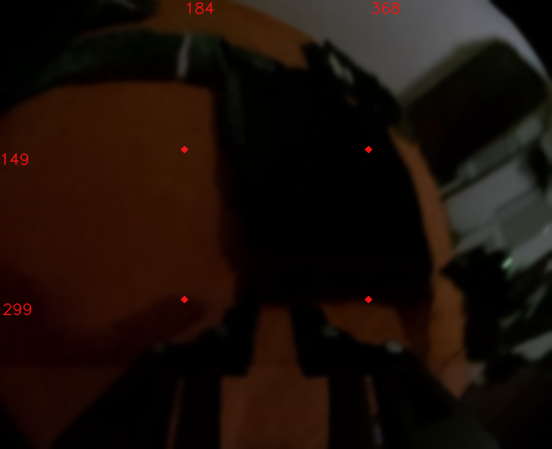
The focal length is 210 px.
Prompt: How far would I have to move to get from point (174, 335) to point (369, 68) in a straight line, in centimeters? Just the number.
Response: 138.2

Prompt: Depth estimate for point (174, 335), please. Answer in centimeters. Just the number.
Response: 11.5

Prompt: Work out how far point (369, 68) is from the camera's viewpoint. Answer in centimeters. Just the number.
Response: 85.1

